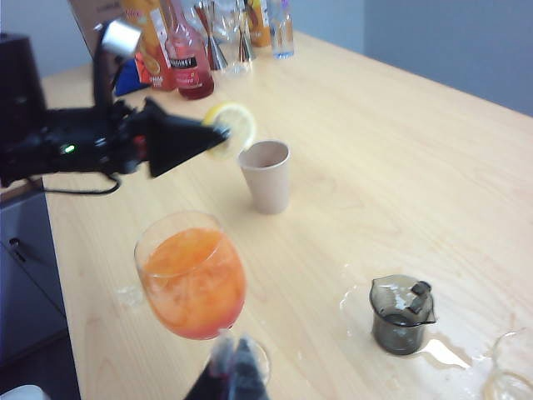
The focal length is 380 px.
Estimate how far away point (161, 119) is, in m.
0.335
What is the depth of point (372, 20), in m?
2.466
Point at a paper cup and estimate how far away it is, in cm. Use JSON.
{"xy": [269, 174], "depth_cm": 51.5}
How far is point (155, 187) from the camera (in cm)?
67.6
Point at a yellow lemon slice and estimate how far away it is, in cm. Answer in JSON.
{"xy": [234, 117], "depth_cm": 37.6}
